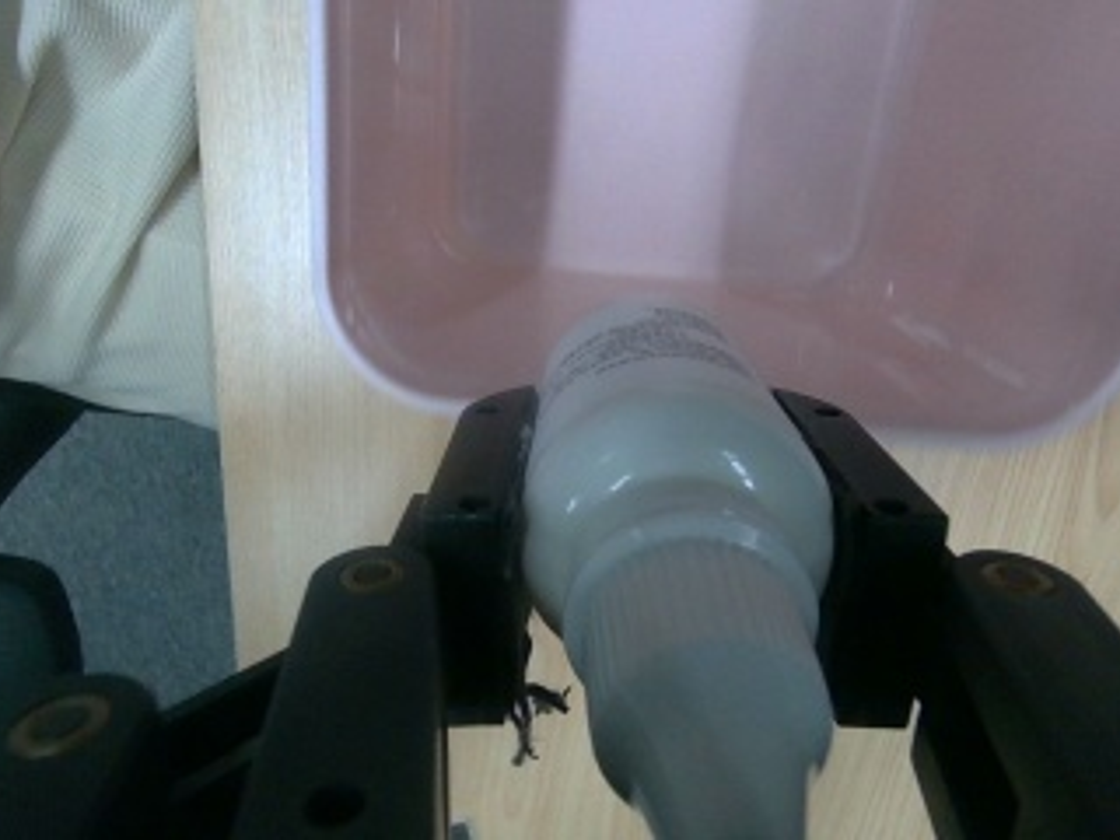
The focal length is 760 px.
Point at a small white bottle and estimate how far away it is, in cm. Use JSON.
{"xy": [680, 498], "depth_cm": 7.2}
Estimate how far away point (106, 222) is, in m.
0.285
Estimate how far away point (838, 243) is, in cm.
25.8
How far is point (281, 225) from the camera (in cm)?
25.6
